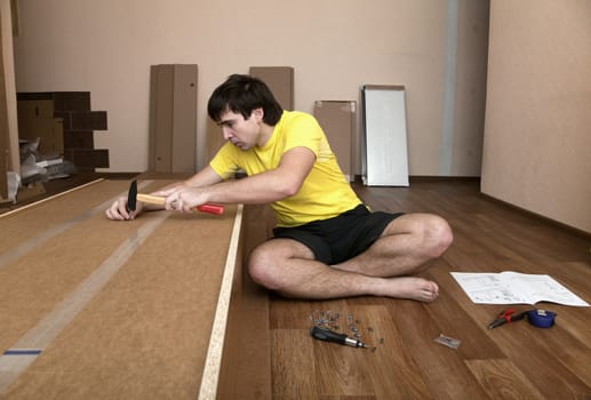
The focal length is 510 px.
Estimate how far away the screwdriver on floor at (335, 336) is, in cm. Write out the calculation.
Edge pixels: (310, 331), (366, 345)
Actual size ≈ 18.0 cm
Apparent size = √((366 - 310)² + (345 - 331)²) = 58 px
Distance = focal length · actual size / apparent size = 510 · 18.0 / 58 = 158.3 cm
